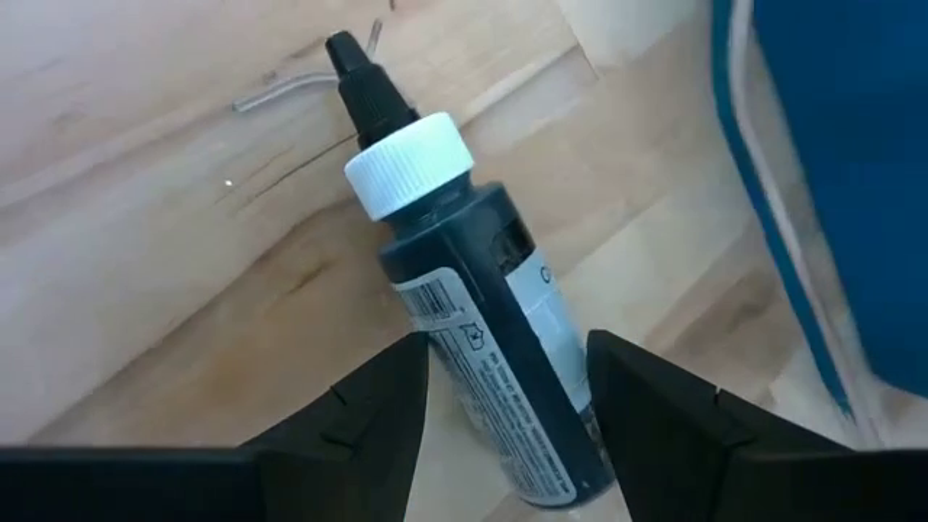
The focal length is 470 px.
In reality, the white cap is 0.5 inches wide.
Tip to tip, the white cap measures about 1.0 inches.
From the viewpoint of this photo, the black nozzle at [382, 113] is 4.0 inches away.
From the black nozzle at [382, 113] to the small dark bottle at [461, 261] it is 1.5 inches.
